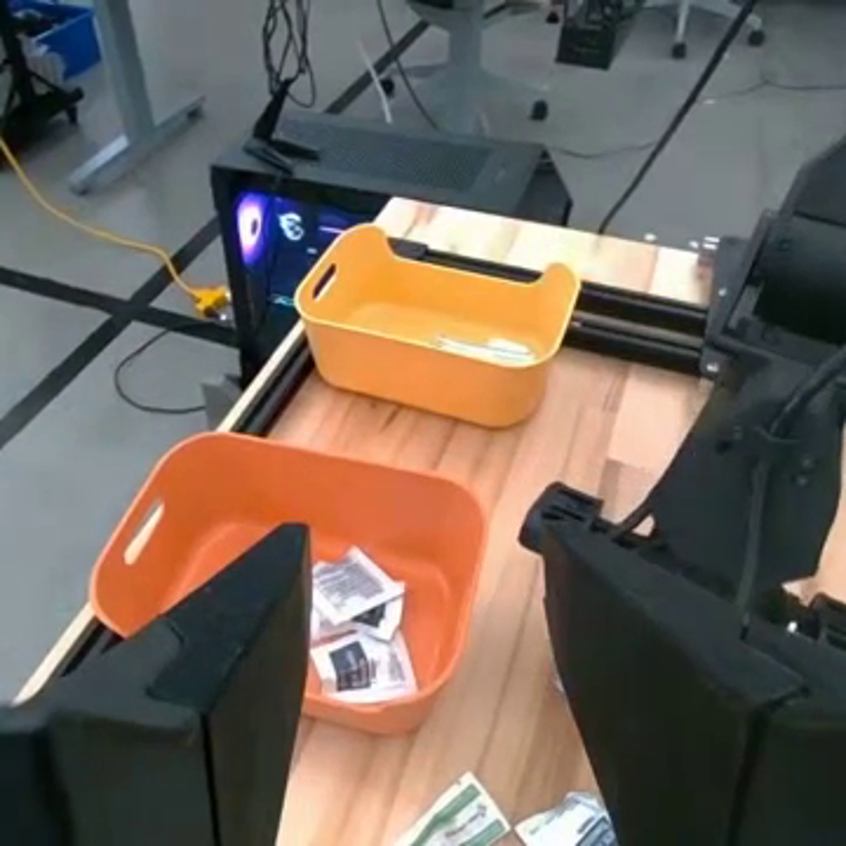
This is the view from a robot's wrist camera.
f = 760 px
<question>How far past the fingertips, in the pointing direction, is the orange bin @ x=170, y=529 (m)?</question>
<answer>0.332 m</answer>
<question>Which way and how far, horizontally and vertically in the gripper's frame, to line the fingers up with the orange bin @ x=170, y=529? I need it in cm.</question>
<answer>left: 13.3 cm and down: 16.8 cm</answer>
